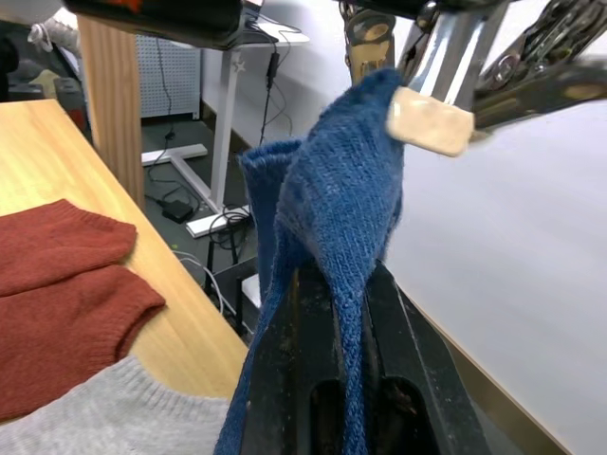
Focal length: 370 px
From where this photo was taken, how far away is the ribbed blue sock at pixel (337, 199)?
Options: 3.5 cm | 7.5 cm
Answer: 7.5 cm
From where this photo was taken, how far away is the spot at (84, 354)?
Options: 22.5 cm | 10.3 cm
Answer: 22.5 cm
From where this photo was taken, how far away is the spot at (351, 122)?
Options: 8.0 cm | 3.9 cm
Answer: 8.0 cm
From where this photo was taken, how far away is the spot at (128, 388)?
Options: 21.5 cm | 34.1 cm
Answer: 21.5 cm
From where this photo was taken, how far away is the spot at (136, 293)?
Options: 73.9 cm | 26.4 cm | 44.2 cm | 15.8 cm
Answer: 26.4 cm
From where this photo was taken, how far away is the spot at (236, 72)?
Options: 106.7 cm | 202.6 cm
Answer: 106.7 cm
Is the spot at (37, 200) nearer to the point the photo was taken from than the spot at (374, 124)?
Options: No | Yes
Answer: No
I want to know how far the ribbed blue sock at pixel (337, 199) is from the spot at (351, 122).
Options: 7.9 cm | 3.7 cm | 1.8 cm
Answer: 1.8 cm
